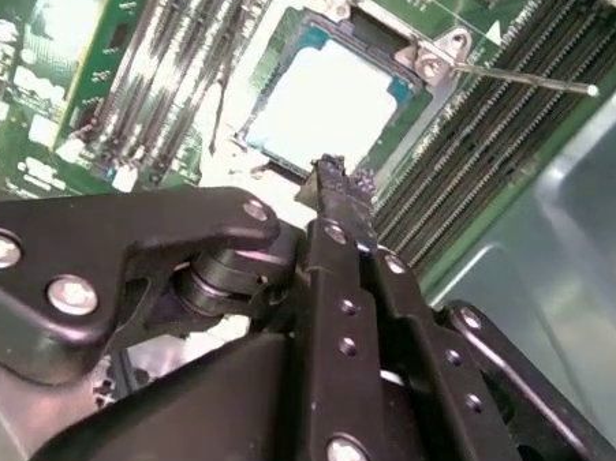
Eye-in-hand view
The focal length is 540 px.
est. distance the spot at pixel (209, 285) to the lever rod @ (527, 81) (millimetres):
113
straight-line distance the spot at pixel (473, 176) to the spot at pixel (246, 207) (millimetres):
142
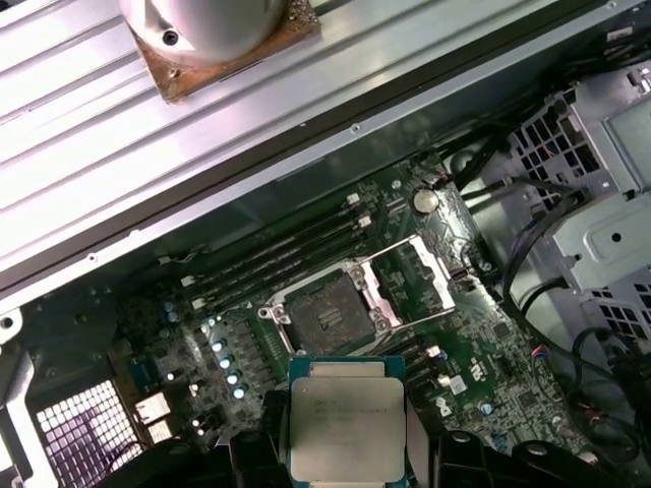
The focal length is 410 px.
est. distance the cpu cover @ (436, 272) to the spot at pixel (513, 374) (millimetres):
119
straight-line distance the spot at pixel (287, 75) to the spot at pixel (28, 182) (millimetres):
253
